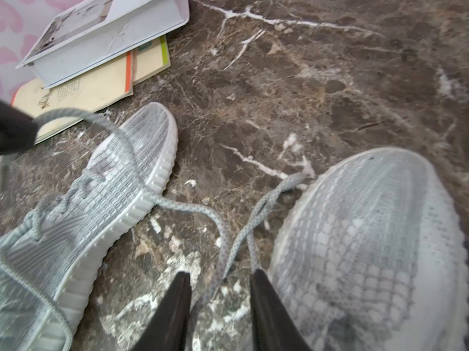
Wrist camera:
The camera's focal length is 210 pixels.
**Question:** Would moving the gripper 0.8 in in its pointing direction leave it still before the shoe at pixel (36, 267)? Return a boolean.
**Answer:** true

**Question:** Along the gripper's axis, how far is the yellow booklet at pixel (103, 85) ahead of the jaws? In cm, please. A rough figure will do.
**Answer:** around 27 cm

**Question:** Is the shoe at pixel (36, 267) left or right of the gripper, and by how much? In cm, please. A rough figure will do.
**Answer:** left 13 cm

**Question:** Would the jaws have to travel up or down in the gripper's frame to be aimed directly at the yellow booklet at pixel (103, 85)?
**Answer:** up

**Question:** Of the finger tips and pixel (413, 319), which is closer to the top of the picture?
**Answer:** the finger tips

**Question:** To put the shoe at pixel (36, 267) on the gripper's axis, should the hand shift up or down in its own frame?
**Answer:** down

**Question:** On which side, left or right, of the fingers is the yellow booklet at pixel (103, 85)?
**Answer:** left

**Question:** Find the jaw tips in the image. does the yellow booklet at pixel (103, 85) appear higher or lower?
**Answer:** higher

